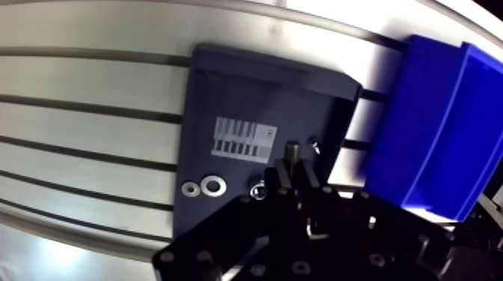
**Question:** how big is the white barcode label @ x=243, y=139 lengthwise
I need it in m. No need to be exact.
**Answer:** Somewhere around 0.05 m.

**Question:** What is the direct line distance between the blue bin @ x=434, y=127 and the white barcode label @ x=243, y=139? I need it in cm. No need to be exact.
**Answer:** 15 cm or so.

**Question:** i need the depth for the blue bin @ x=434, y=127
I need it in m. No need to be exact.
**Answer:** I'd estimate 0.17 m.

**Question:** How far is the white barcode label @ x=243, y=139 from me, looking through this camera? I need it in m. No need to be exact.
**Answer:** 0.24 m, roughly.

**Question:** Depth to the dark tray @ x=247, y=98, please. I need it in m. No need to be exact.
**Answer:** 0.22 m from the camera.

